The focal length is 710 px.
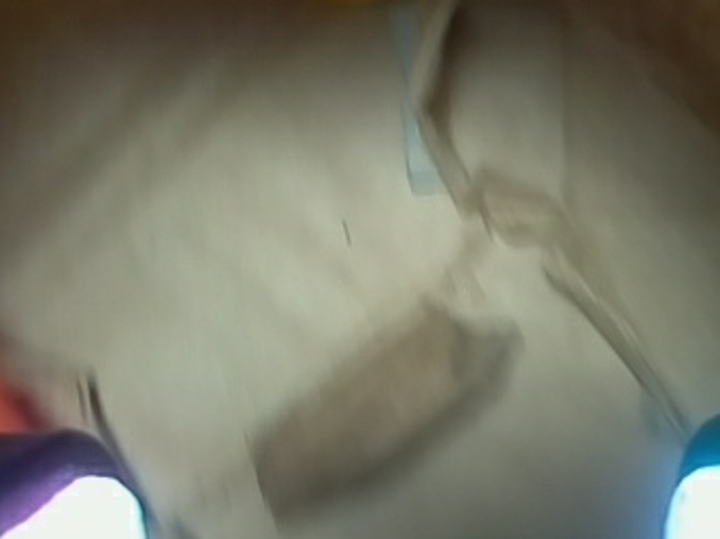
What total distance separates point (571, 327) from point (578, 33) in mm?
72

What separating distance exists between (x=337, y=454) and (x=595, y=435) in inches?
2.33

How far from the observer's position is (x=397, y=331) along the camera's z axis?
16.6 centimetres

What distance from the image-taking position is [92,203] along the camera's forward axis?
176mm

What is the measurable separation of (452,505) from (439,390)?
0.089ft

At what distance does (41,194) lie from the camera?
174 millimetres

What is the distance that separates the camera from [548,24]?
0.17 meters

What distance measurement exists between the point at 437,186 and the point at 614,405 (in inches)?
2.60

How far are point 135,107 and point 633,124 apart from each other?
12.3 centimetres

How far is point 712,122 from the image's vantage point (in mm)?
163

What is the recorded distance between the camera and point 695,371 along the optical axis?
159 mm

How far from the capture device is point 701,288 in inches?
6.34

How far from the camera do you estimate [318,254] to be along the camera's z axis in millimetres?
172

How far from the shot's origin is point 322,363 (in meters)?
0.17

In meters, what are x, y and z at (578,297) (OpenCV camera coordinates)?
(0.051, 0.007, 0.164)

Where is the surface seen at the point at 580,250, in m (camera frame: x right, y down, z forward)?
(0.052, -0.004, 0.165)

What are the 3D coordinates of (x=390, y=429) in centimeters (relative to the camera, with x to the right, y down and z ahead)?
(0.7, 3.6, 16.0)

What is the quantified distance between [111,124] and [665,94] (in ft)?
0.45
